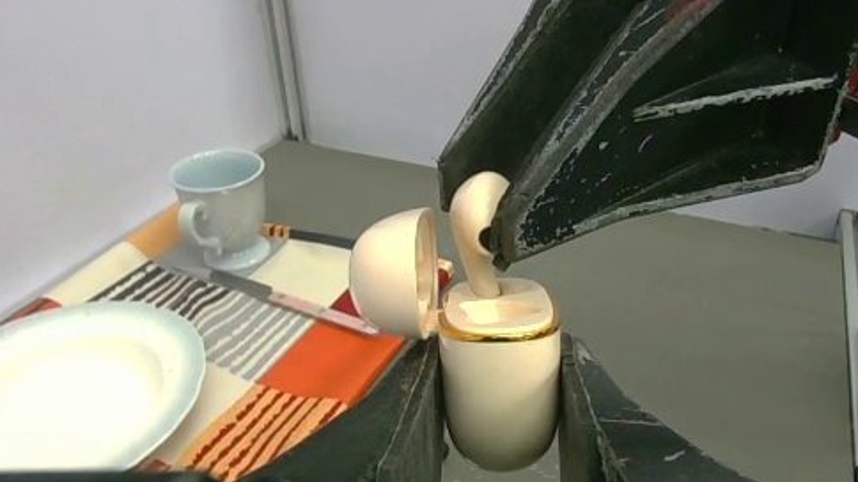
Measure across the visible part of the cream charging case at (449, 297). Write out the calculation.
Physical size ~ 5.0 cm
Edges: (391, 216), (552, 441)
Apparent size = sqrt((552 - 391)**2 + (441 - 216)**2) = 277 px
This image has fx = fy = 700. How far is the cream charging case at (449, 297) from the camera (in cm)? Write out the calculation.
Distance from the camera = focal length * physical size / apparent size = 700 * 5.0 / 277 = 12.6 cm
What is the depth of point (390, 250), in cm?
11.9
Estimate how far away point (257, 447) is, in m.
0.489
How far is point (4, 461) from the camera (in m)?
0.457
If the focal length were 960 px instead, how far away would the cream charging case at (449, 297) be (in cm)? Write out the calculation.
Distance from the camera = focal length * physical size / apparent size = 960 * 5.0 / 277 = 17.3 cm
